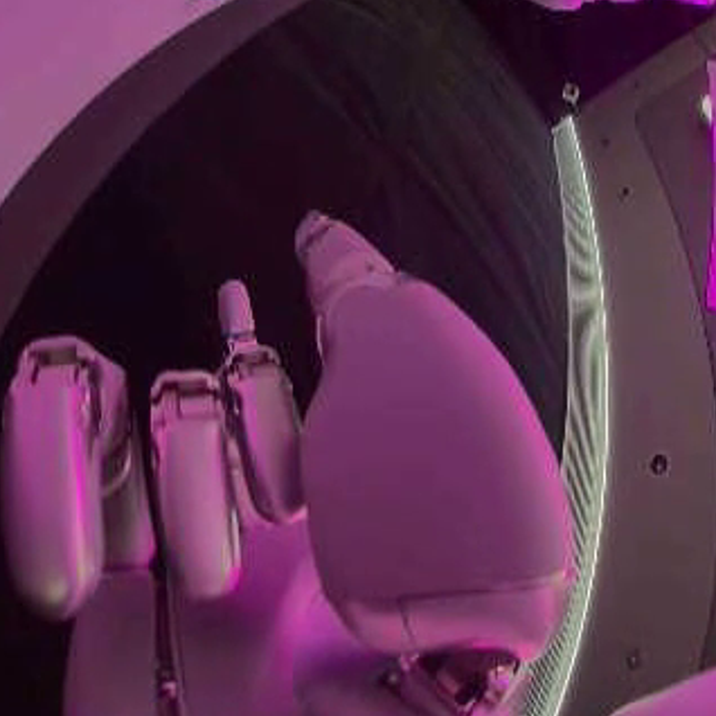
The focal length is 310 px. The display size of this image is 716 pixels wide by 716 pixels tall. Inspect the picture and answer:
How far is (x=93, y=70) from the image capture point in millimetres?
111

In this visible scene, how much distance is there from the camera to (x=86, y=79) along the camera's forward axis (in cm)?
11.0

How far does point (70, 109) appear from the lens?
4.36 inches

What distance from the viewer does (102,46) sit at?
4.15 inches
